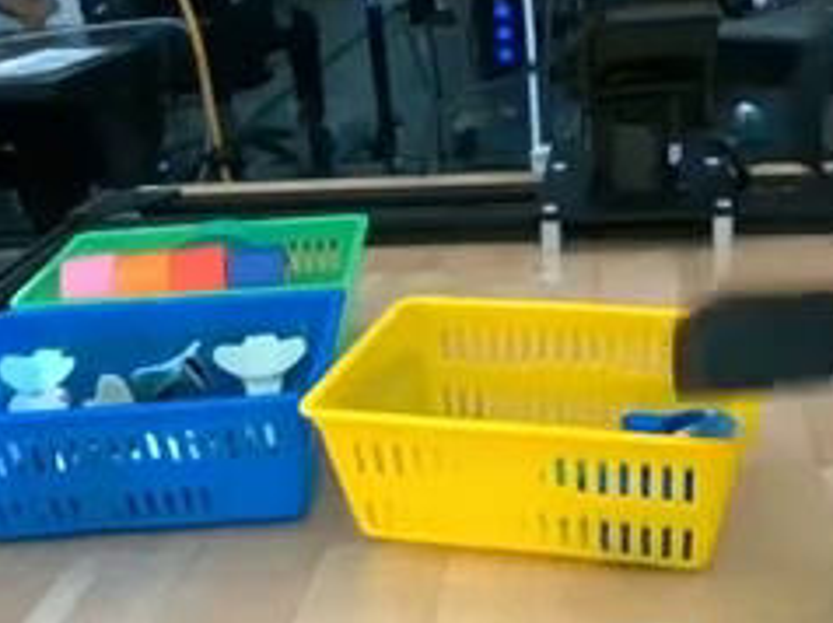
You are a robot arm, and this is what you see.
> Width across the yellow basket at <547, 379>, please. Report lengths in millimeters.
It's about 149 mm across.
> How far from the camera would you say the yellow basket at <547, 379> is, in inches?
It's roughly 18.8 in from the lens.
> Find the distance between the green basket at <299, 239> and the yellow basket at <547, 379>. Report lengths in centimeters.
My estimate is 18.6 cm.
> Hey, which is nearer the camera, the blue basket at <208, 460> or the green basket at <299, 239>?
It's the blue basket.
